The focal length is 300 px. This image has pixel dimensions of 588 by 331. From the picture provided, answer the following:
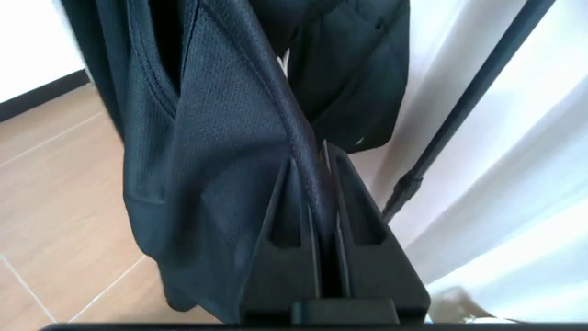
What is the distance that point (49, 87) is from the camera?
55.36 inches

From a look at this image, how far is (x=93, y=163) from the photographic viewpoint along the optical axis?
1314 mm

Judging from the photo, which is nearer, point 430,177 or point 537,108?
point 537,108

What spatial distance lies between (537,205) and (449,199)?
0.190 meters

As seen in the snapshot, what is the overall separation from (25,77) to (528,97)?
180.5 cm

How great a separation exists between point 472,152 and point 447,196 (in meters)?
0.166

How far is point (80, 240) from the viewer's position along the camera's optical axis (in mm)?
1110

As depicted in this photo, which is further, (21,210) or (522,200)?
(21,210)

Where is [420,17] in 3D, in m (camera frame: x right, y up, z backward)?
(0.211, 0.246, -0.481)

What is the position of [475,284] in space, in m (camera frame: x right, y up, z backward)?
(0.531, -0.338, -0.849)

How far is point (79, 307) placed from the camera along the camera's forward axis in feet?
3.227

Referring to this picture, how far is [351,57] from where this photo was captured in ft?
1.623

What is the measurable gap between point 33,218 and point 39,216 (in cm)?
2.0

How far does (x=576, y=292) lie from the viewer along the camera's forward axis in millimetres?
656

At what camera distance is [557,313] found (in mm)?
745

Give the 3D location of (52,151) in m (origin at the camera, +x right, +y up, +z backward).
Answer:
(-1.068, 0.073, -1.312)

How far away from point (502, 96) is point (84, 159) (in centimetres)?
152.5

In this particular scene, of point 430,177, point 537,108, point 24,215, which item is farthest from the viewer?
point 24,215

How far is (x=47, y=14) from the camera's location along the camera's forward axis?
124.6 cm

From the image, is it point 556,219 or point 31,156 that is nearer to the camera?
point 556,219

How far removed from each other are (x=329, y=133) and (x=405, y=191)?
206mm

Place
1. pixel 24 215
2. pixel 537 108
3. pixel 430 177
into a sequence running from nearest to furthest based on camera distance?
pixel 537 108 → pixel 430 177 → pixel 24 215

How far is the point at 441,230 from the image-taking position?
2.672 ft
